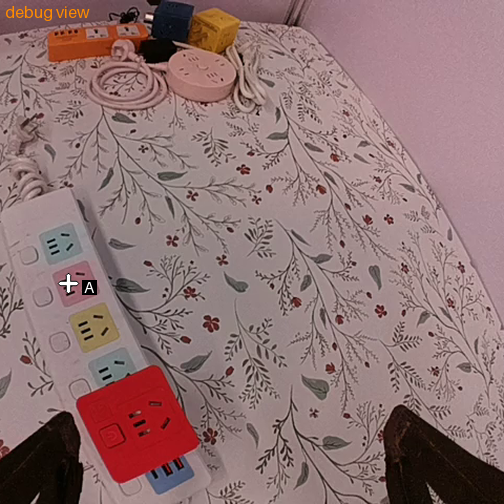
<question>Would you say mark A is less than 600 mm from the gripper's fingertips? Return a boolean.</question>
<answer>true</answer>
